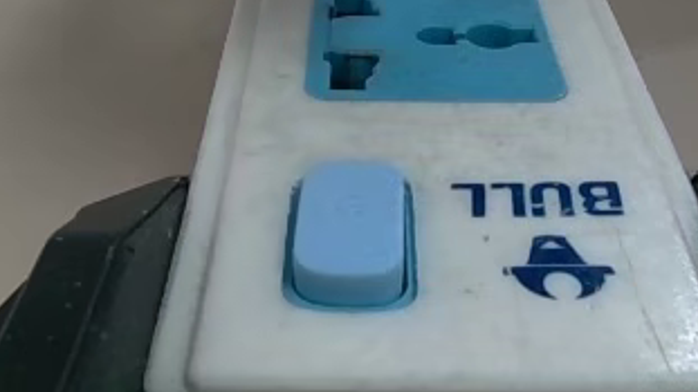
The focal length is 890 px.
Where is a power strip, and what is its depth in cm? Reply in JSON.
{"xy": [452, 316], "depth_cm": 7.9}
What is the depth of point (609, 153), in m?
0.103
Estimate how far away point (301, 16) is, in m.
0.129
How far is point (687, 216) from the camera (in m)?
0.094
